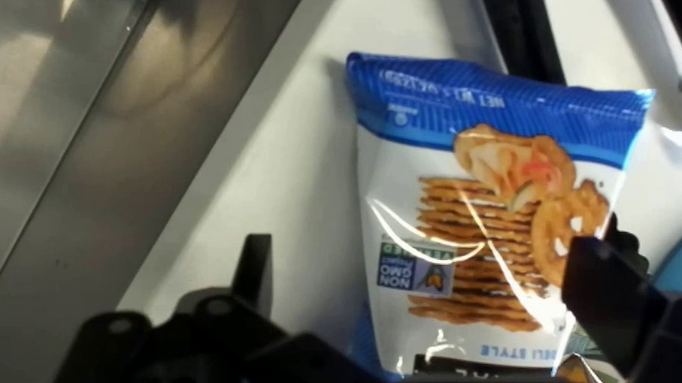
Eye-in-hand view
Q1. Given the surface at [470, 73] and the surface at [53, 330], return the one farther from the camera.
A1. The farther one is the surface at [53, 330].

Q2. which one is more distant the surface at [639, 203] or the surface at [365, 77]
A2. The farther one is the surface at [639, 203].

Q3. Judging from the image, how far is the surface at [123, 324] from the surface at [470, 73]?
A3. It comes to 5.2 in.

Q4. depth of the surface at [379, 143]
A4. 6.9 in or so.

